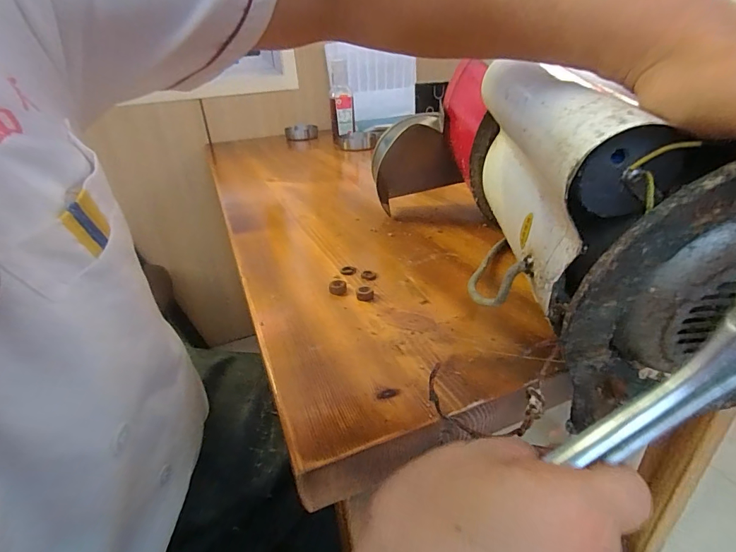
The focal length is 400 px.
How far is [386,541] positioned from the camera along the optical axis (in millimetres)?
156

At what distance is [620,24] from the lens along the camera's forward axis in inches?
7.99

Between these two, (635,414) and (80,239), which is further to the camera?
(80,239)

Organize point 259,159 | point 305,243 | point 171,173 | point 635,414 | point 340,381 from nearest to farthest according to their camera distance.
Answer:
point 635,414, point 340,381, point 305,243, point 259,159, point 171,173

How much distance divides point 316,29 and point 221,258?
1079mm

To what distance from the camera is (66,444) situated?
0.218 m

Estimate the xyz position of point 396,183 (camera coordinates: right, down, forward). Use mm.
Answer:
(50, -163, 698)

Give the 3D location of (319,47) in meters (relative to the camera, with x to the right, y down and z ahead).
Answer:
(-0.153, -0.722, 1.251)

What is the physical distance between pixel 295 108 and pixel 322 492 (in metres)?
1.262

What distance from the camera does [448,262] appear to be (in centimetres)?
44.7

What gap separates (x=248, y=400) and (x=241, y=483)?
0.103 meters

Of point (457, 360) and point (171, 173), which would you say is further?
point (171, 173)

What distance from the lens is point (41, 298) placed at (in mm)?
197

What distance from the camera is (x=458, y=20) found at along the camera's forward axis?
0.256m

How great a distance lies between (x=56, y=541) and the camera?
0.245 meters

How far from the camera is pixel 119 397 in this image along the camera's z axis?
0.250 meters

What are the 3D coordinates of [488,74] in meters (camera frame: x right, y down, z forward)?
(0.106, -0.178, 0.349)

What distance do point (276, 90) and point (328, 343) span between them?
114.7cm

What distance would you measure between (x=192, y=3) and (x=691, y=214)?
0.964ft

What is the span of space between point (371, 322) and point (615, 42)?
0.254m

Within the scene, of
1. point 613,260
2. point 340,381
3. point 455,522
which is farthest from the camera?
point 340,381

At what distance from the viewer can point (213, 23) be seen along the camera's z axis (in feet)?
0.853

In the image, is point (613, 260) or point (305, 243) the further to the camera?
point (305, 243)
